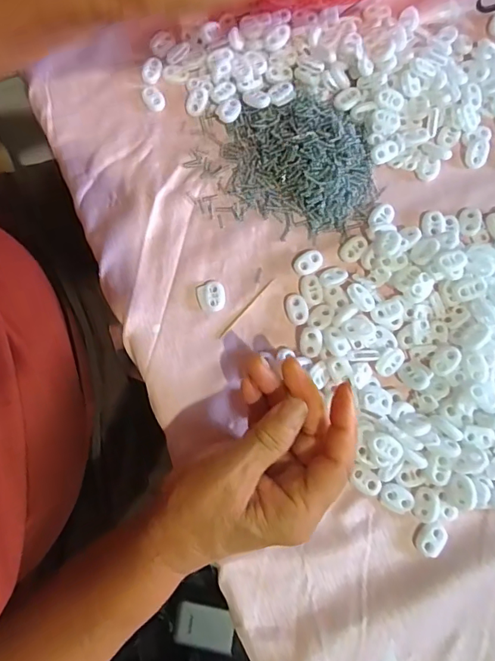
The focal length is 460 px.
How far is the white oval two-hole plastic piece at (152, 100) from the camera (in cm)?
37.3
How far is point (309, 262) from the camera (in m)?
0.339
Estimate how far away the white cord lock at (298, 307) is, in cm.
33.7
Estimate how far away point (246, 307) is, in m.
0.337
